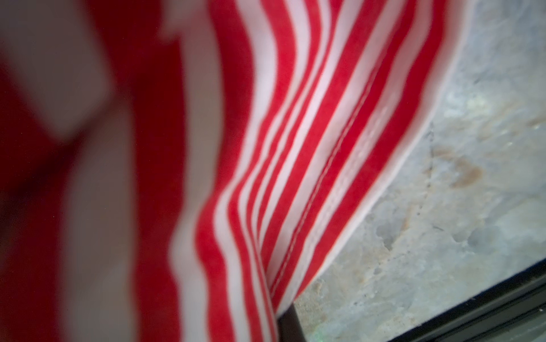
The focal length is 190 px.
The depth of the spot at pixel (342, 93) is 64mm.
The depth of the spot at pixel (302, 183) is 75mm.
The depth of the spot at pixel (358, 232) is 90mm.
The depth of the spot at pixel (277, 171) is 71mm.
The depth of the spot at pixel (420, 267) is 107mm.
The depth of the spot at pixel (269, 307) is 73mm.
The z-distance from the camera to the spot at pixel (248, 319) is 70mm.
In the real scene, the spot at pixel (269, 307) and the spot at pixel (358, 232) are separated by 50mm, point to point.
